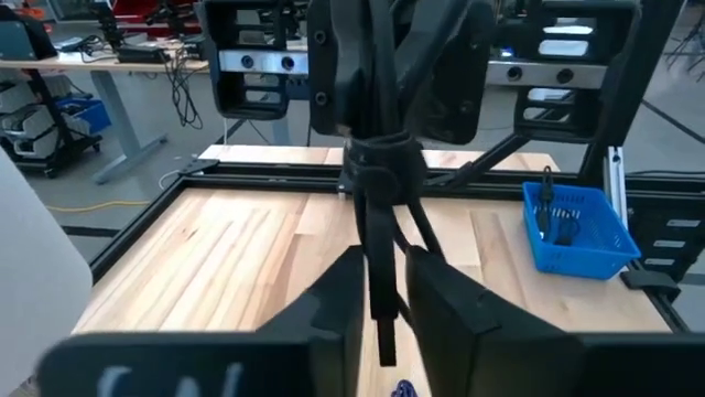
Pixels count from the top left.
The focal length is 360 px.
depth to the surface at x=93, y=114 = 2.8 m
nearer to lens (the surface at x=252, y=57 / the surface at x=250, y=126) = the surface at x=252, y=57
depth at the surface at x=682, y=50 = 3.9 m
